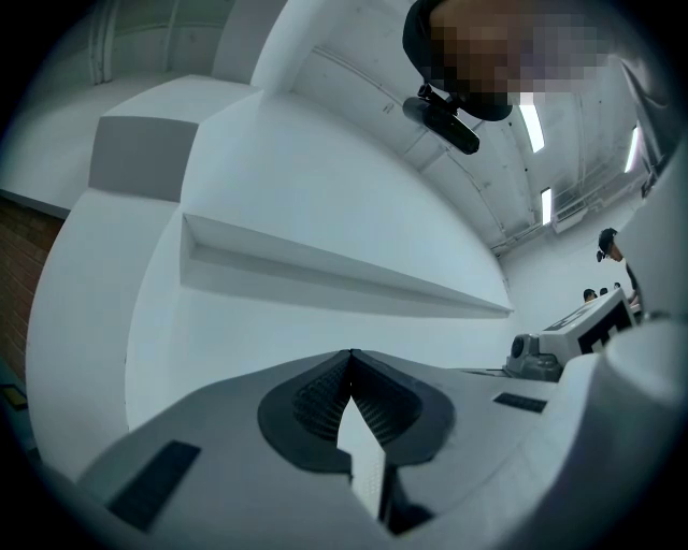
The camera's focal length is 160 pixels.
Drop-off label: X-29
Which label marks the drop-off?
The drop-off label is X-29.
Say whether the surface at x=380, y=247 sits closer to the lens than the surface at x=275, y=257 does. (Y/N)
N
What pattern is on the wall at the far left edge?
It has a reddish-brown brick pattern.
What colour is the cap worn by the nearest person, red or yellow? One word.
Black
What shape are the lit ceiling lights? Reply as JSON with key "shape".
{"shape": "long rectangle"}
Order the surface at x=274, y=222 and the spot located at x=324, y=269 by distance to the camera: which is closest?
the surface at x=274, y=222
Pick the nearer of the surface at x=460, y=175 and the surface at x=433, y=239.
the surface at x=433, y=239
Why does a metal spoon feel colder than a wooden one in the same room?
Metal conducts heat away from your hand faster than wood does.
